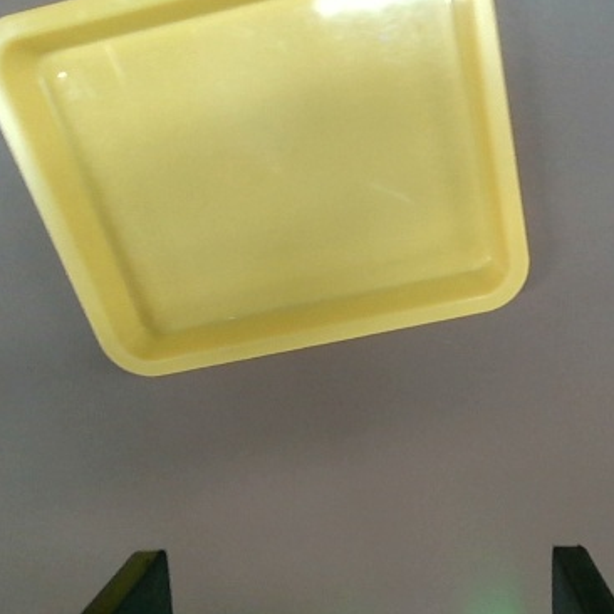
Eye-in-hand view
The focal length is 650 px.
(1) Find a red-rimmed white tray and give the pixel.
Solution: I'd need a view that shows the red-rimmed white tray, and this one doesn't.
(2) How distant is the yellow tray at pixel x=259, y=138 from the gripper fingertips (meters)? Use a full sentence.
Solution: The distance separating the yellow tray at pixel x=259, y=138 from the fingertips is 0.366 m.
